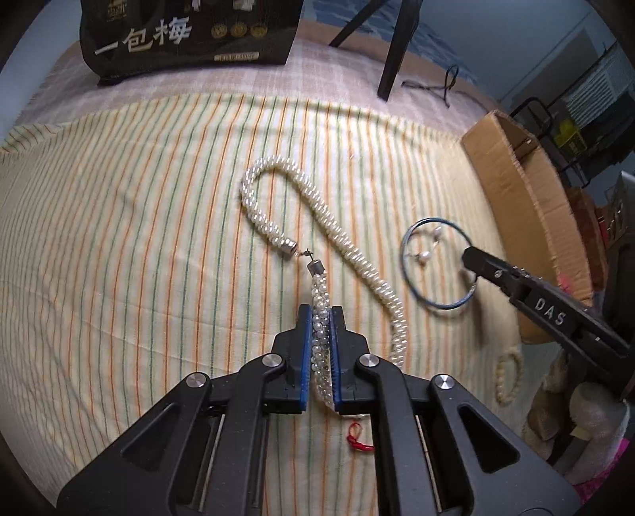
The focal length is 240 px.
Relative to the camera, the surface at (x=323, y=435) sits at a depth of 11.3 cm.
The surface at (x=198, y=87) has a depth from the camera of 16.7 cm.
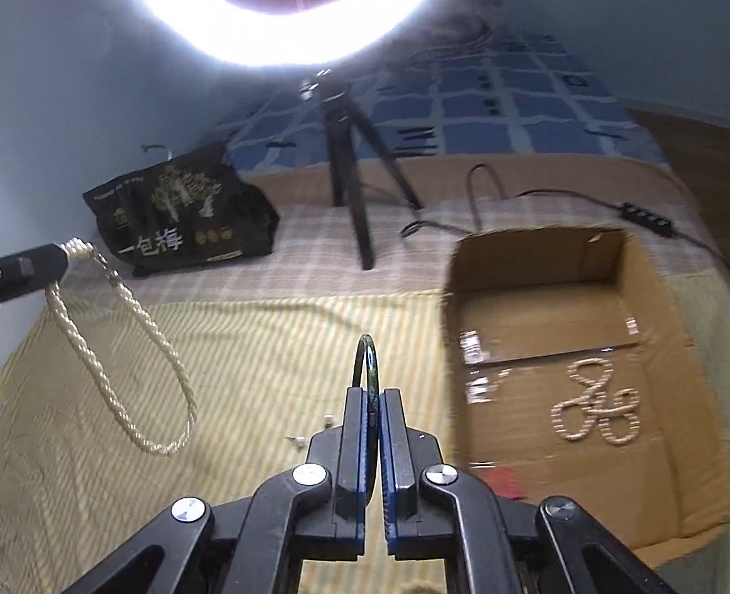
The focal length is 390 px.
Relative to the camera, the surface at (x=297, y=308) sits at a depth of 37.4 cm.
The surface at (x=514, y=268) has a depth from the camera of 32.2 cm.
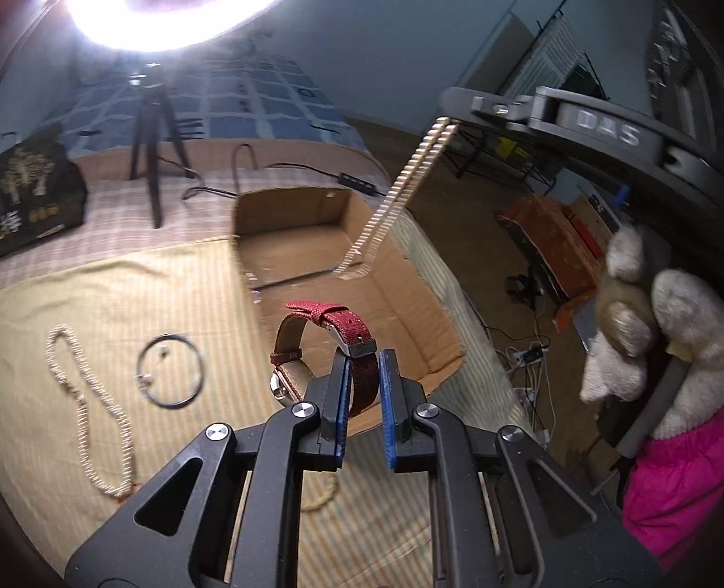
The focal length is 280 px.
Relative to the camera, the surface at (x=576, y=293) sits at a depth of 120.2 cm.
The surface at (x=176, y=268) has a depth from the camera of 25.5 cm.
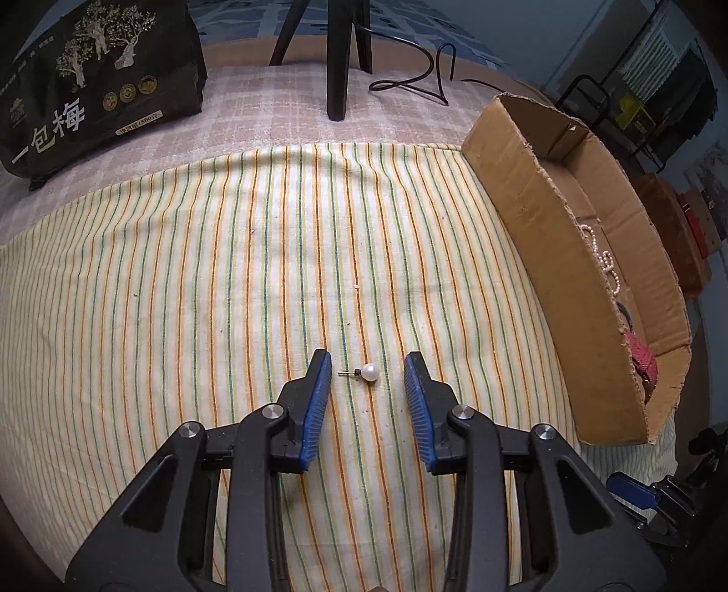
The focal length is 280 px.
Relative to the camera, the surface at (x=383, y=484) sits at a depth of 10.8 cm.
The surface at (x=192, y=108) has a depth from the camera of 16.6 cm.
